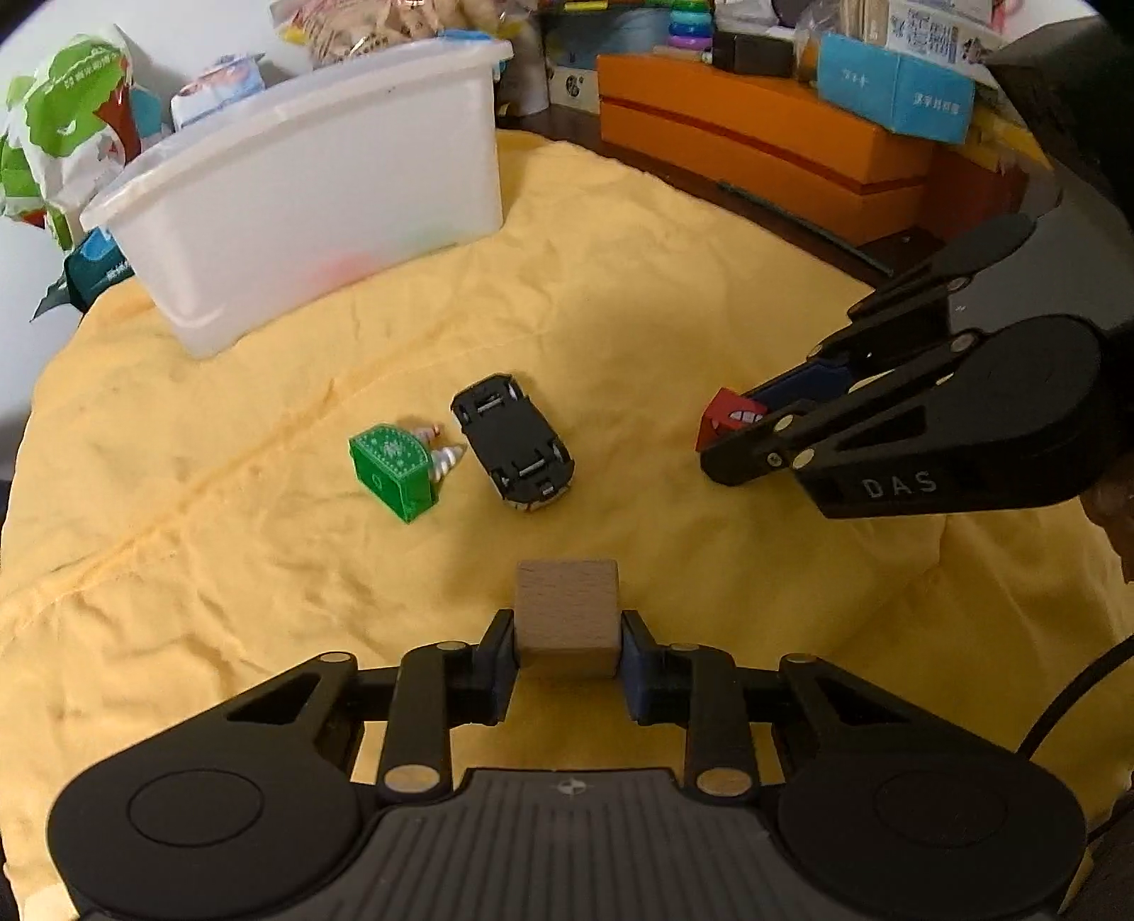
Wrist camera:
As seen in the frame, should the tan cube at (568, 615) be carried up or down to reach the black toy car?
up
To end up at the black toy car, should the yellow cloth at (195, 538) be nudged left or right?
right
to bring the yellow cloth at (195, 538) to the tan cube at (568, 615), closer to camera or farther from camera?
closer
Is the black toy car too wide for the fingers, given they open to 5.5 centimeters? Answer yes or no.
No
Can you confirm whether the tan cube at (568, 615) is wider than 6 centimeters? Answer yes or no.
No
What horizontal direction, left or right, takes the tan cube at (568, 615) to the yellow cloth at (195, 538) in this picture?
left
